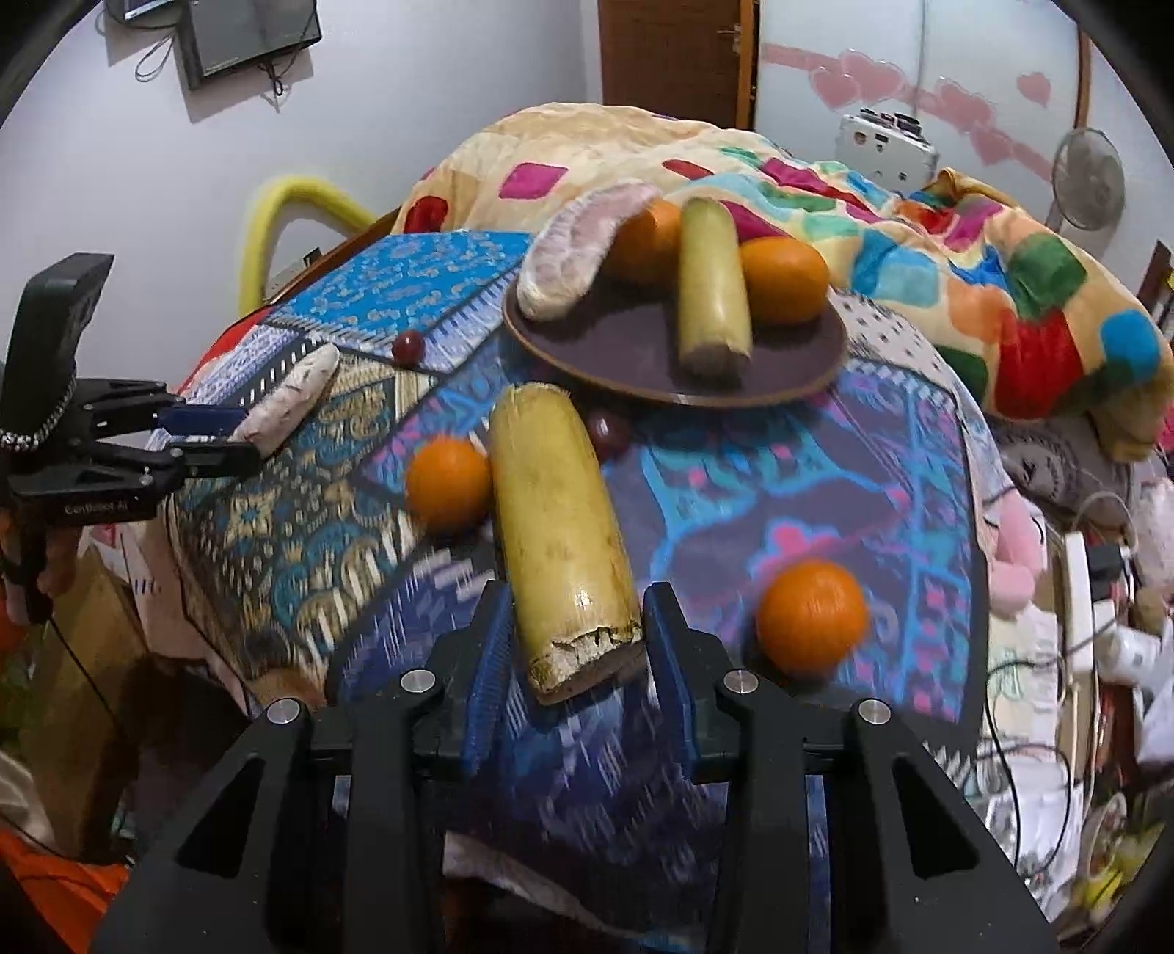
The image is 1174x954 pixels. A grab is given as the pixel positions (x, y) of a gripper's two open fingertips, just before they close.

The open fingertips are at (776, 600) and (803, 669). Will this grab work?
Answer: No

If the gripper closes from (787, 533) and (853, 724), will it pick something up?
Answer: Yes

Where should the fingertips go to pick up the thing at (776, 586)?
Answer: [[745, 568], [853, 689]]

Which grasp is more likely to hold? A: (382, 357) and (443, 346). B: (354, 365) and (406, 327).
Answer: A

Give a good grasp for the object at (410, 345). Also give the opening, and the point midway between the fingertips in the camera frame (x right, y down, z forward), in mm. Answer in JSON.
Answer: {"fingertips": [[377, 366], [443, 341]], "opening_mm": 42, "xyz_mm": [-95, -77, 244]}

